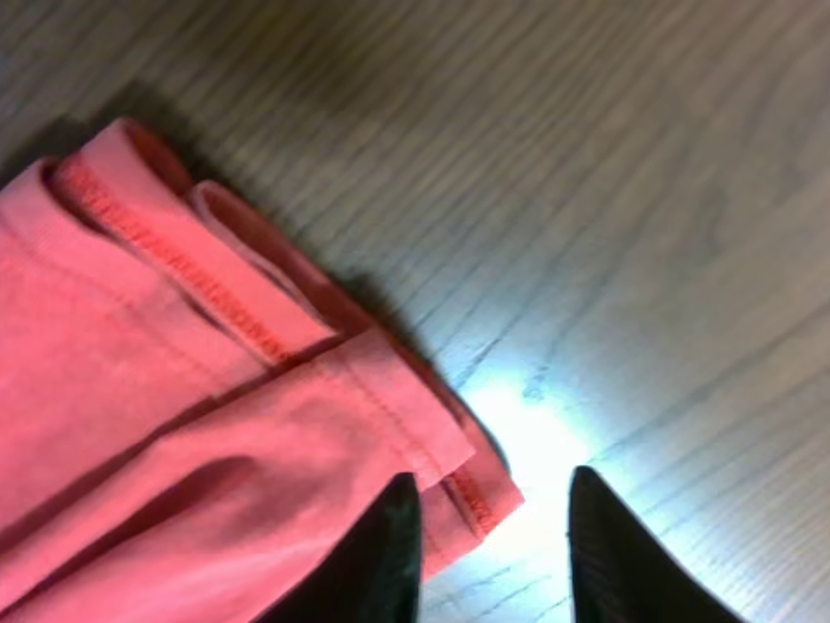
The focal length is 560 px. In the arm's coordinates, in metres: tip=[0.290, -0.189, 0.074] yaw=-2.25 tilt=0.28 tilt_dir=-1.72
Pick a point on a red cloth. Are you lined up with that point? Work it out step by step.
Red cloth: at (191, 409)
Where the gripper would land: (424, 343)
Offset right in the picture ≈ -0.068 m
Offset up in the picture ≈ -0.014 m
Picture right, in the arm's axes = (cos(yaw), sin(yaw)) = (cos(-2.25), sin(-2.25)) = (-0.628, -0.778)
Picture up, in the arm's axes = (-sin(yaw), cos(yaw)) = (0.778, -0.628)
Move = offset right × picture right + offset up × picture up = -0.068 × (-0.628, -0.778) + (-0.014) × (0.778, -0.628) = (0.032, 0.062) m
New position = tip + move = (0.290, -0.189) + (0.032, 0.062) = (0.322, -0.127) m
Length of the move = √(0.032² + 0.062²) = 0.070 m
Lined up (within 0.02 m)? 0.070 ≥ 0.02, so no
